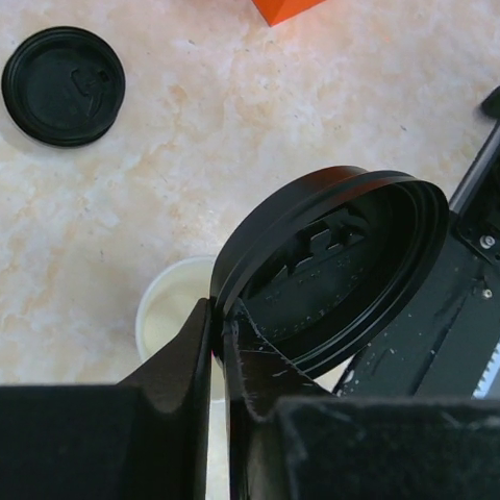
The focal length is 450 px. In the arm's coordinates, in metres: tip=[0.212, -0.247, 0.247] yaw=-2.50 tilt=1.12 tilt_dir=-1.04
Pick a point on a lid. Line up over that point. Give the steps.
Lid: at (63, 72)
Spot straight below the gripper: (218, 308)
Offset right in the image ≈ -0.085 m
Offset up in the image ≈ 0.212 m
Image right, in the arm's axes = (cos(yaw), sin(yaw)) = (cos(-2.50), sin(-2.50)) = (-0.801, -0.598)
Image up, in the arm's axes = (-sin(yaw), cos(yaw)) = (0.598, -0.801)
Move = offset right × image right + offset up × image up = -0.085 × (-0.801, -0.598) + 0.212 × (0.598, -0.801) = (0.195, -0.119) m
New position = tip + move = (0.212, -0.247) + (0.195, -0.119) = (0.407, -0.366) m
Distance to move = √(0.195² + (-0.119)²) = 0.228 m
Already lined up (within 0.02 m)? 0.228 ≥ 0.02, so no
